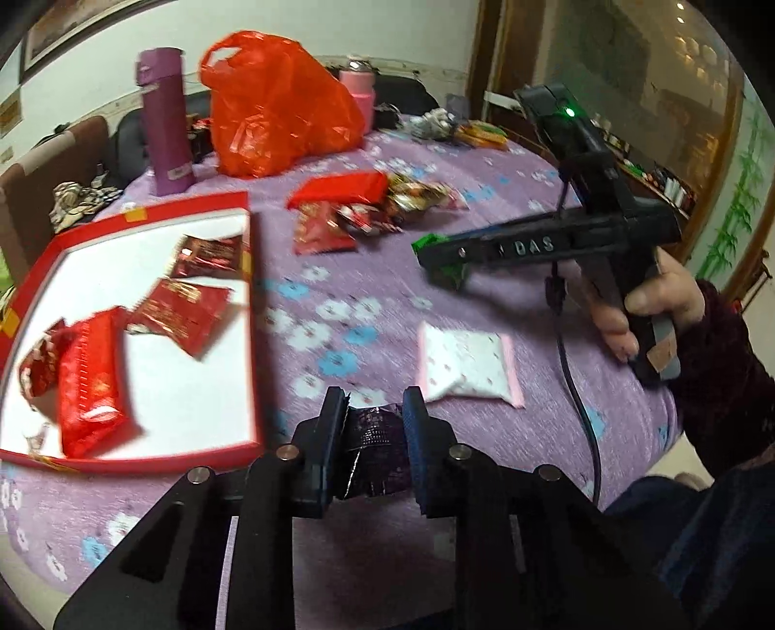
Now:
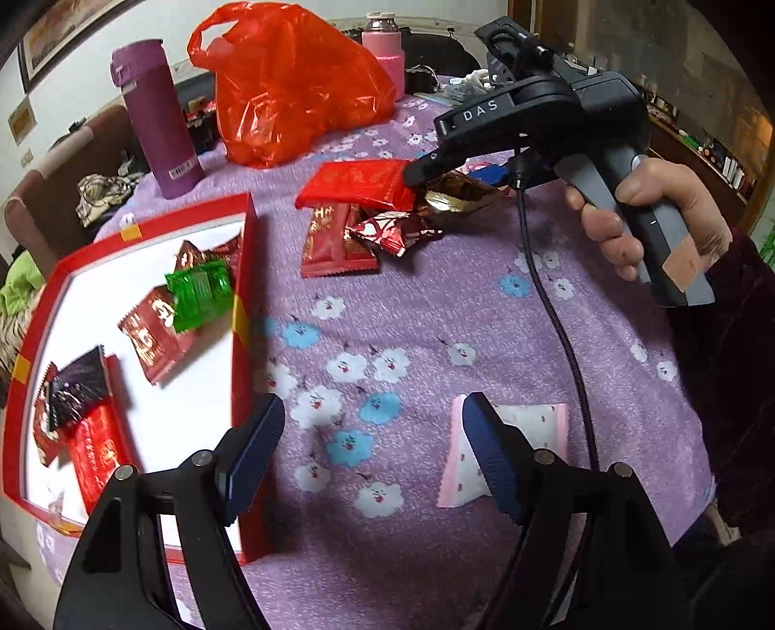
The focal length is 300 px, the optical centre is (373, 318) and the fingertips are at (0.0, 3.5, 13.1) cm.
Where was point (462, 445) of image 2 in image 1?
[429, 352]
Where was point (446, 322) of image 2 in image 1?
[407, 284]
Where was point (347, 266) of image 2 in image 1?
[331, 245]
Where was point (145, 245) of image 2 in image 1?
[149, 227]
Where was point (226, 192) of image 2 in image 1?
[226, 190]
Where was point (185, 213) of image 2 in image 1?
[190, 202]
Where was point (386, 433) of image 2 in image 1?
[367, 352]
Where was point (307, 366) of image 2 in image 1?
[300, 309]
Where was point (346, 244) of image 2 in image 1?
[331, 230]
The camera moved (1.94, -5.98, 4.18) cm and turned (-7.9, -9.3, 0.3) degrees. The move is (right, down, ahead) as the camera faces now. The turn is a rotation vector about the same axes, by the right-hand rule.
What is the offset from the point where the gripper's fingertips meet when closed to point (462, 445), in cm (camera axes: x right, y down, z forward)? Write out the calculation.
Match in image 1: (429, 352)
Lens distortion: too large to triangulate
Depth ~ 12.0 cm
Right of the camera ~ 3.9 cm
Down from the camera ~ 5.6 cm
From the fingertips = (right, down, depth) - fingertips = (3.9, 5.6, 12.0) - (0.0, 3.5, 13.1) = (3.9, 2.1, -1.1) cm
Between the fingers? maybe
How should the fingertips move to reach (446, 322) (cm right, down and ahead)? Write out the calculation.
Match in image 1: (407, 284)
Lens distortion: small
Corrected for the turn = (407, 284) rotated by (7.9, 9.3, -0.3) degrees = (459, 239)
Shift in y = 239 - 322 = -83 px
Pixels from centre = 239 - 318 = -79 px
Depth = (focal length * move down - pixels from centre * move ahead) / shift = (300 * (-5.98) - (-79) * 4.18) / (-83) = (-1794 - (-330.22)) / (-83) = -1463.78 / (-83) = 17.6 cm
Right of the camera = (x - centre x) * depth / focal length = (446 - 373) * 17.6 / 300 = 4.3 cm
Down from the camera = (y - centre y) * depth / focal length = (322 - 318) * 17.6 / 300 = 0.2 cm
From the fingertips = (right, down, depth) - fingertips = (4.3, 0.2, 17.6) - (0.0, 3.5, 13.1) = (4.3, -3.3, 4.5) cm
Between the fingers? no
